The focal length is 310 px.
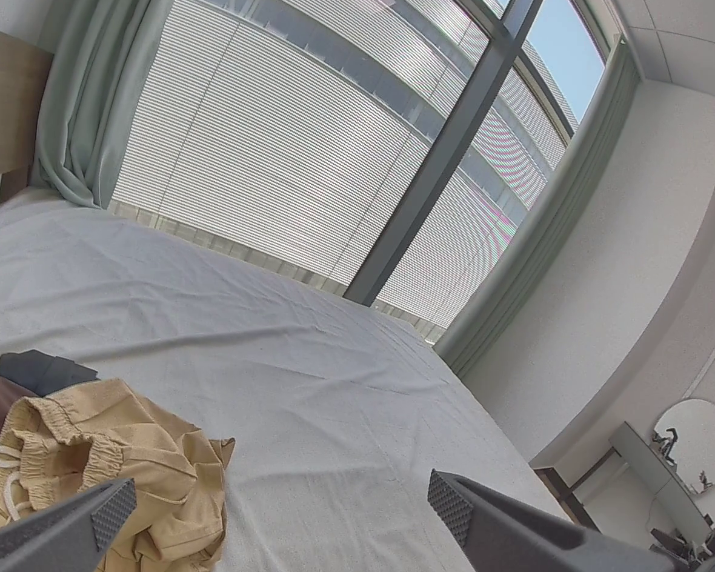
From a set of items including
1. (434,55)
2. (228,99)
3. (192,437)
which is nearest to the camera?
(192,437)

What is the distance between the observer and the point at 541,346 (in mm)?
1982

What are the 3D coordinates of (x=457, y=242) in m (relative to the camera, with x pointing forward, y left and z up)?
(1.810, -0.570, 0.250)

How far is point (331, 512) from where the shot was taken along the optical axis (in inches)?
17.30

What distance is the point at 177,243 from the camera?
3.303 ft

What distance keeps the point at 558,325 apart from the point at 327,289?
151.9 centimetres

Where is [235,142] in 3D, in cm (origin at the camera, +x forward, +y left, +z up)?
(111.8, 44.8, 57.7)

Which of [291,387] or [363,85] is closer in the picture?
[291,387]

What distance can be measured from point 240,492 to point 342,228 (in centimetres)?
131.3

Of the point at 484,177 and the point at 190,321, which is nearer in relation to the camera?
the point at 190,321

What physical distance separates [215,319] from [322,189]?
875mm

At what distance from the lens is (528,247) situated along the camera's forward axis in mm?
1913

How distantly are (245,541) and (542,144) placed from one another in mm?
2324

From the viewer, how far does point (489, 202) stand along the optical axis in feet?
5.875

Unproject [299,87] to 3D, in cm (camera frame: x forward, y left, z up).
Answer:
(114.5, 19.4, 79.8)

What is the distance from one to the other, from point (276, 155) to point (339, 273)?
2.239 feet

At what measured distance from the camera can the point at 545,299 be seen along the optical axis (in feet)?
6.762

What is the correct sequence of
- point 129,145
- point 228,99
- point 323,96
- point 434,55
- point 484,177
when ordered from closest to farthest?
point 129,145 → point 228,99 → point 323,96 → point 434,55 → point 484,177

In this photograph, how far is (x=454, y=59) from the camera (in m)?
1.420

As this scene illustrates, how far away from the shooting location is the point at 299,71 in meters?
1.115

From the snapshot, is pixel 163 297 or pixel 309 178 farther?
pixel 309 178

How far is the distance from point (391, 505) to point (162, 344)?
1.811 ft

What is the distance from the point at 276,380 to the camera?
0.660 meters
